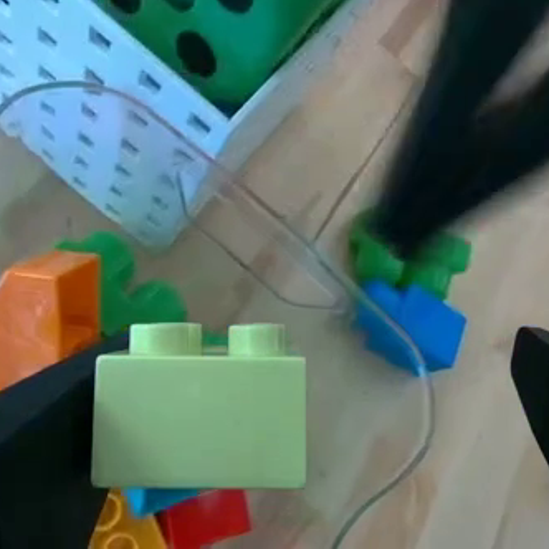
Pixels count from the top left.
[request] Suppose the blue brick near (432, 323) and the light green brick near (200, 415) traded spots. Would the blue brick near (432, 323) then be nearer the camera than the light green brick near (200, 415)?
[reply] Yes.
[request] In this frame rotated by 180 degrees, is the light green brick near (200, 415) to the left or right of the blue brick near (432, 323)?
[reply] Right.
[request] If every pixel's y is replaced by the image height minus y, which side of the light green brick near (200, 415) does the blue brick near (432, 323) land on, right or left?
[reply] Right.
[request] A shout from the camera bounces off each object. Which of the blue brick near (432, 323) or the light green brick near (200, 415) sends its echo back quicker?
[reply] The light green brick.
